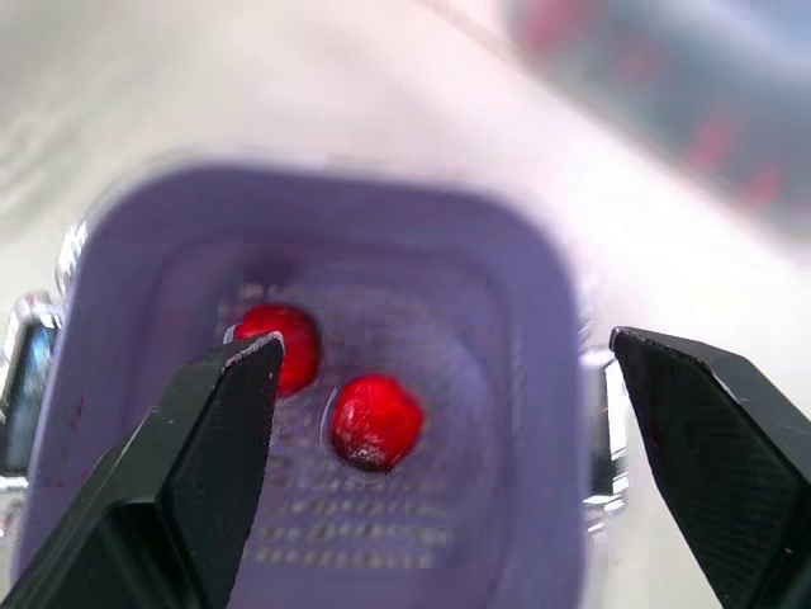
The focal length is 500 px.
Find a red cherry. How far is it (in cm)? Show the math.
Pixel: (378, 418)
Edges: (365, 470), (389, 376)
Apparent size = sqrt((389 - 365)^2 + (470 - 376)^2) = 97 px
Actual size: about 3.4 cm
Depth = focal length * actual size / apparent size = 500 * 3.4 / 97 = 17.5 cm
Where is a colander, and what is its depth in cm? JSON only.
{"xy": [426, 284], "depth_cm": 18.4}
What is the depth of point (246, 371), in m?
0.080
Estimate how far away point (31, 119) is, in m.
0.207
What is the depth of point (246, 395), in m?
0.080
